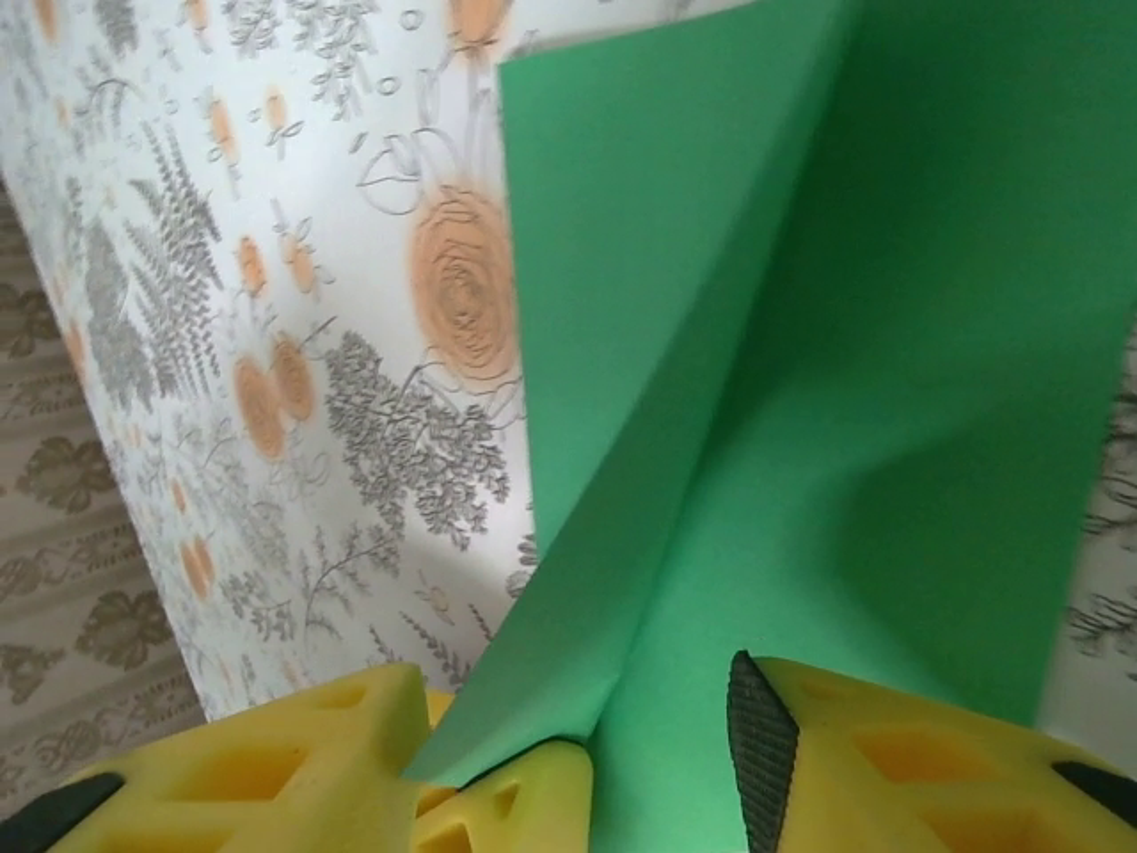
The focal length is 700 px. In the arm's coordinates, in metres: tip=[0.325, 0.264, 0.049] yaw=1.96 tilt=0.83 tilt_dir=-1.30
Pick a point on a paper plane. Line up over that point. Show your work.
Paper plane: at (853, 356)
Where the gripper would land: (735, 587)
Offset right in the picture ≈ 0.014 m
Offset up in the picture ≈ 0.043 m
Picture right, in the arm's axes = (cos(yaw), sin(yaw)) = (cos(1.96), sin(1.96)) = (-0.379, 0.925)
Picture up, in the arm's axes = (-sin(yaw), cos(yaw)) = (-0.925, -0.379)
Move = offset right × picture right + offset up × picture up = 0.014 × (-0.379, 0.925) + 0.043 × (-0.925, -0.379) = (-0.045, -0.003) m
Goal = tip + move = (0.325, 0.264) + (-0.045, -0.003) = (0.280, 0.261) m
Distance to move = √((-0.045)² + (-0.003)²) = 0.045 m
Lined up before moving (within 0.02 m)? 0.045 ≥ 0.02, so no
